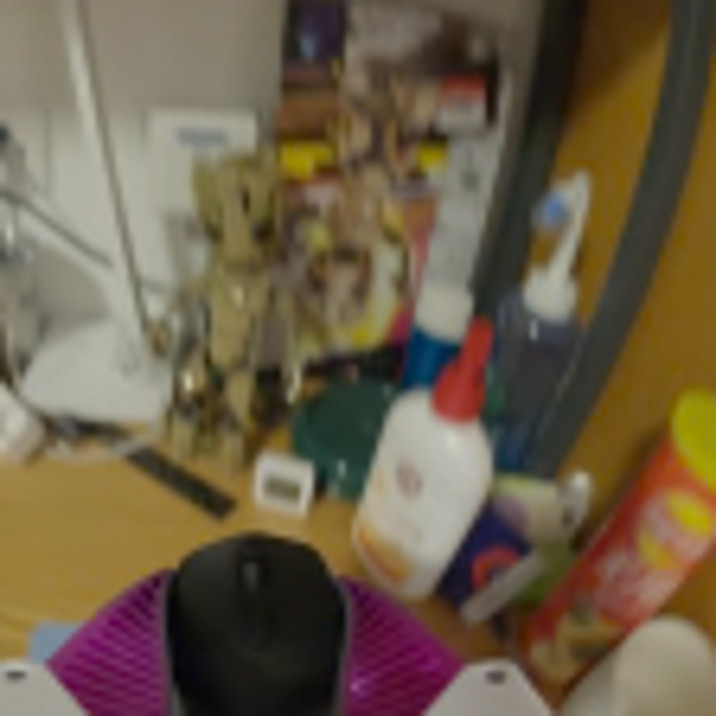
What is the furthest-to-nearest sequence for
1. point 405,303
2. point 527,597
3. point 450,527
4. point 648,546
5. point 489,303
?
point 489,303 > point 405,303 > point 527,597 > point 450,527 > point 648,546

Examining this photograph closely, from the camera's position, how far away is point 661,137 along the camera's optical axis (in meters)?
0.313

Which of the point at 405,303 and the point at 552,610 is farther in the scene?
the point at 405,303

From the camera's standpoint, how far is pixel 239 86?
0.440m

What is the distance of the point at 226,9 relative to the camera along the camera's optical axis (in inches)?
15.57

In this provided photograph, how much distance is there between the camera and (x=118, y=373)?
48.2cm

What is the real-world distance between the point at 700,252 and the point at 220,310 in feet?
1.191

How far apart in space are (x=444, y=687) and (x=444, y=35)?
425 millimetres

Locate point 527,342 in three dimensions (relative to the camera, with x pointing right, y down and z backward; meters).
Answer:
(0.128, -0.012, -0.406)

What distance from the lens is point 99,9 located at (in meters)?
0.368

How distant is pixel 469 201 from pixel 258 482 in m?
0.293

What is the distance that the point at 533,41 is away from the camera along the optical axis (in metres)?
0.457

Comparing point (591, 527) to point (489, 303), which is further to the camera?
point (489, 303)

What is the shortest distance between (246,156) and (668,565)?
0.391m

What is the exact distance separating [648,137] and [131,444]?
46.8cm

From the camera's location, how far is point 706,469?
8.75 inches

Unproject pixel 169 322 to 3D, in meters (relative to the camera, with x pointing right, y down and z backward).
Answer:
(-0.154, -0.030, -0.443)

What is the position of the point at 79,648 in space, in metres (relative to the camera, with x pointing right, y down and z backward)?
(-0.055, 0.062, -0.095)

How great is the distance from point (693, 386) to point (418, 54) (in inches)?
12.28

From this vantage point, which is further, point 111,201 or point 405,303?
point 405,303

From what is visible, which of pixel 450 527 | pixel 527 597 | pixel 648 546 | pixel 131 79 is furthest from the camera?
pixel 131 79

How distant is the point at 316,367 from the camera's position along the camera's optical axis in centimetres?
53.5

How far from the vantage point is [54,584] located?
321mm
